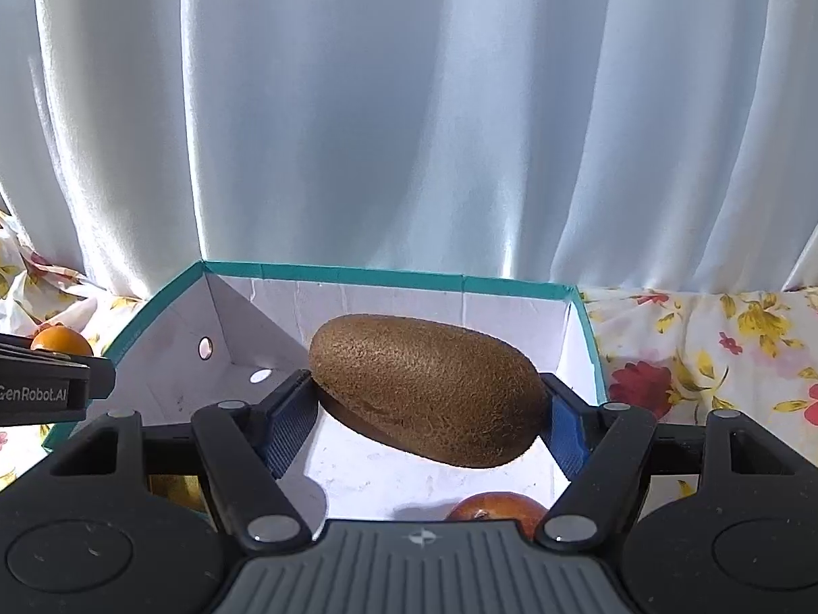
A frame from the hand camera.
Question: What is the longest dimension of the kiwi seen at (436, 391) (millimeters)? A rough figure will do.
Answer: 62 millimetres

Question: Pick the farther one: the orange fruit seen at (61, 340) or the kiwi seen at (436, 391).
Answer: the orange fruit

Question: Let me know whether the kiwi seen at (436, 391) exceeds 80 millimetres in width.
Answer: nope

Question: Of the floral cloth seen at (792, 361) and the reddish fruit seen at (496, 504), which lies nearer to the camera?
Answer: the reddish fruit

